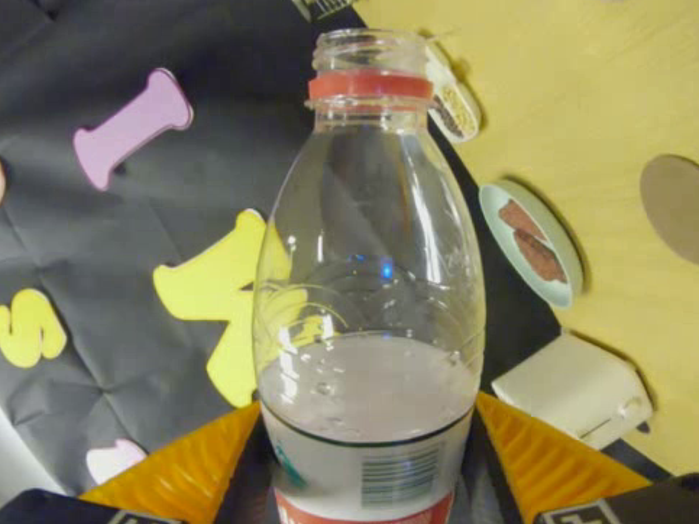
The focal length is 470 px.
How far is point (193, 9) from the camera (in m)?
0.90
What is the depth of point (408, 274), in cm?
10.1
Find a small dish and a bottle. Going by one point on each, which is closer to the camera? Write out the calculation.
Small dish: at (502, 191), depth ≈ 56.2 cm
Bottle: at (368, 267), depth ≈ 10.0 cm
Comparison: 10.0 < 56.2
Answer: bottle
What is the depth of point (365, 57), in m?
0.11
